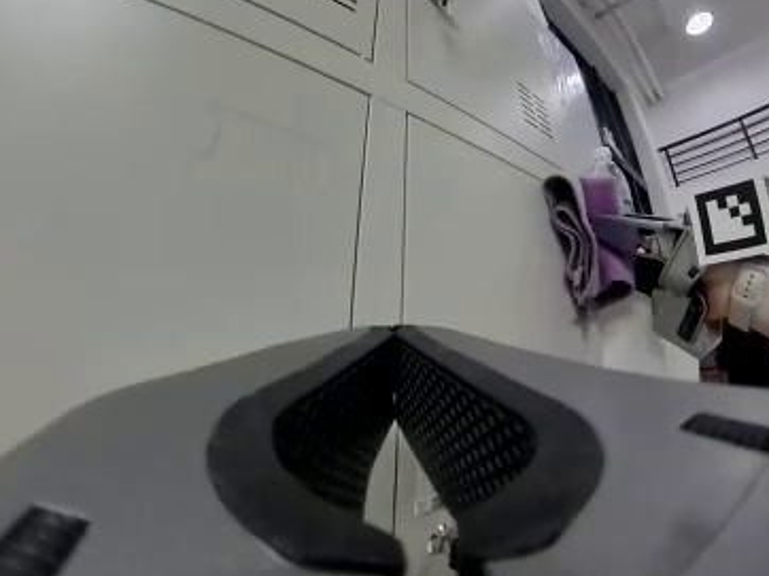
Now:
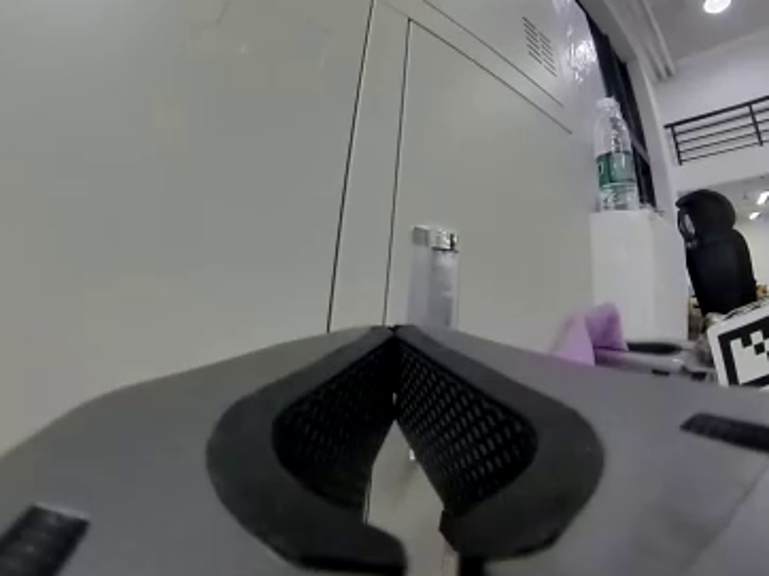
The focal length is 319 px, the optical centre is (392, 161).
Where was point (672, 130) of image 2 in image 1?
[666, 153]
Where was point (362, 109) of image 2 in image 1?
[364, 221]
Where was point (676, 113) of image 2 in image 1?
[669, 136]
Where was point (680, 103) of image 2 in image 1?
[672, 125]
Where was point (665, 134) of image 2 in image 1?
[660, 158]
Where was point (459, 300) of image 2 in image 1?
hidden
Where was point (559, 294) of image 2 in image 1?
hidden
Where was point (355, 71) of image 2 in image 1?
[356, 180]
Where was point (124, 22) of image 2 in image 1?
[117, 156]
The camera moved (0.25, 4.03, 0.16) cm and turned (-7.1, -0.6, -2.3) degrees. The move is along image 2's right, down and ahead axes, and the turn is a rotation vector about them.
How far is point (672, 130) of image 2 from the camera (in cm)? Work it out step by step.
In image 1: (666, 153)
Lens distortion: too large to triangulate
Depth: about 429.4 cm
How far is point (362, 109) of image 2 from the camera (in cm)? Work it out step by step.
In image 1: (364, 221)
Lens distortion: small
With the camera's turn undone = (364, 221) rotated by (7.1, 0.6, 2.3) degrees = (366, 180)
Shift in y = 180 - 109 = 71 px
Pixels from centre = 180 - 161 = 19 px
Depth = (focal length * move down - pixels from centre * move ahead) / shift = (319 * 4.03 - 19 * 0.16) / 71 = (1285.57 - 3.04) / 71 = 1282.53 / 71 = 18.1 cm
